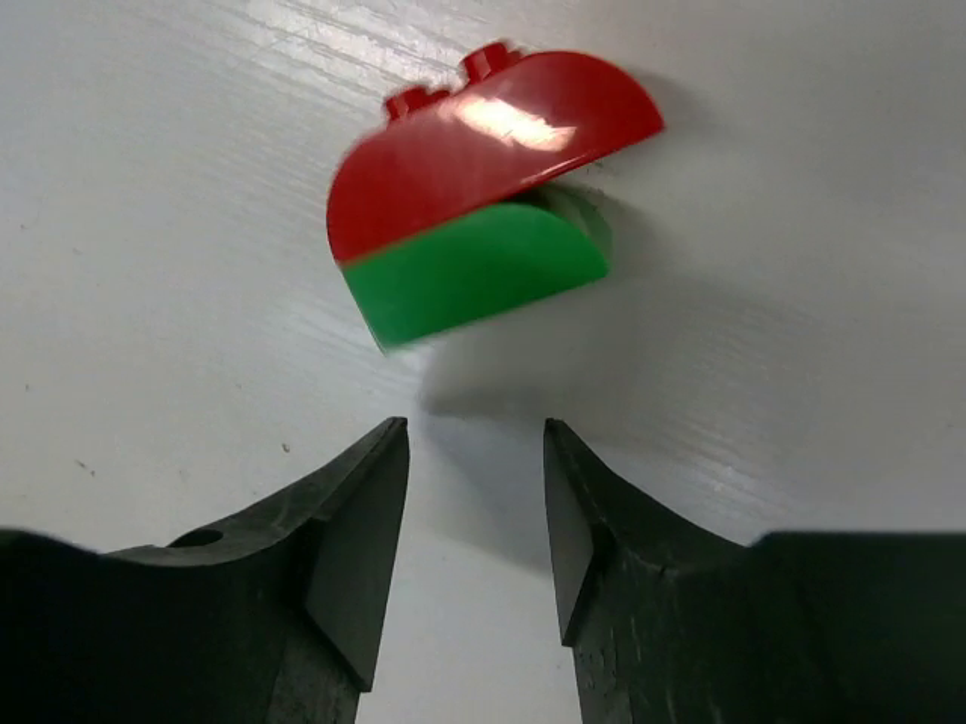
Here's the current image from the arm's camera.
The distance from the gripper fingertips to the red round-topped lego at pixel x=483, y=151 is what?
2.8 inches.
